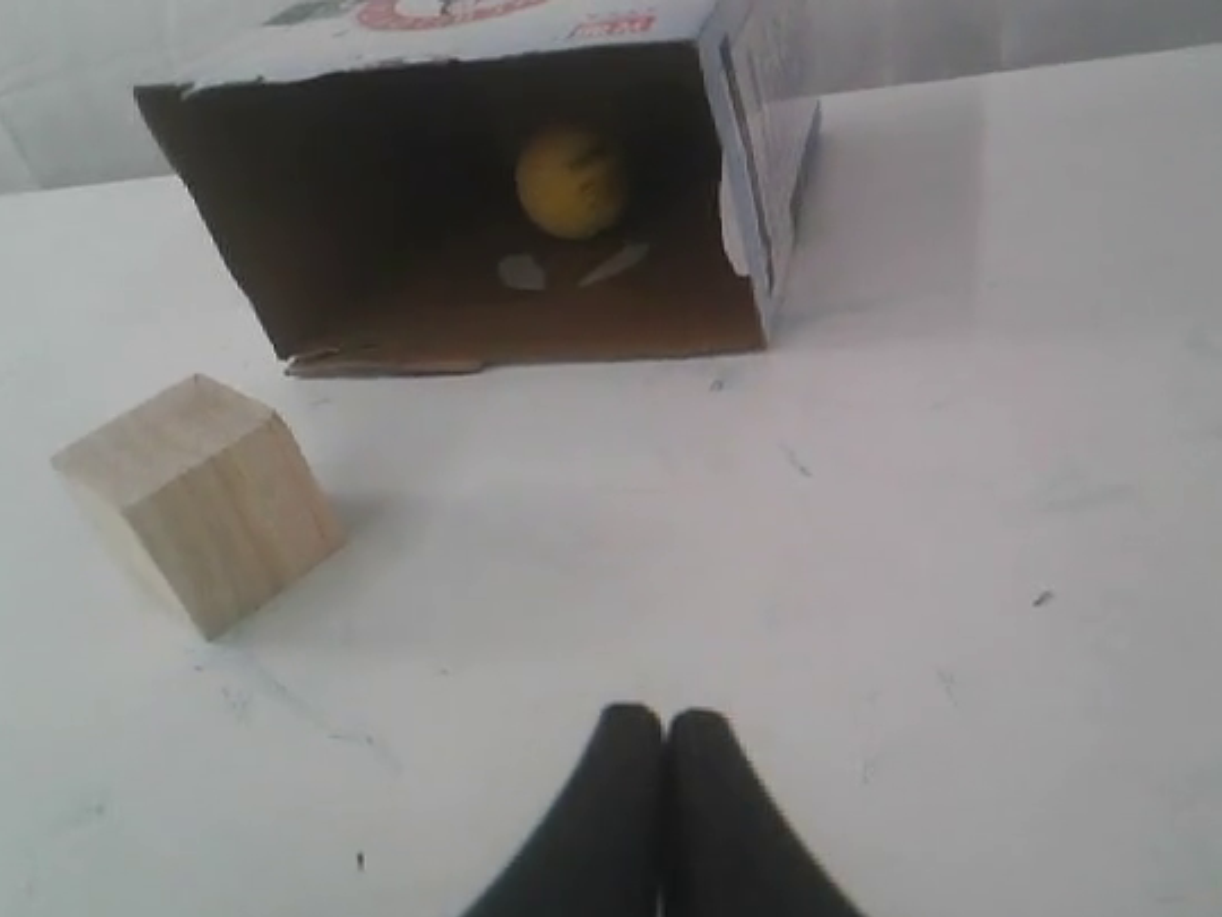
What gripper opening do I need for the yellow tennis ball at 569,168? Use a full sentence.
To fit around the yellow tennis ball at 569,168, the fingers should spread 5.7 cm.
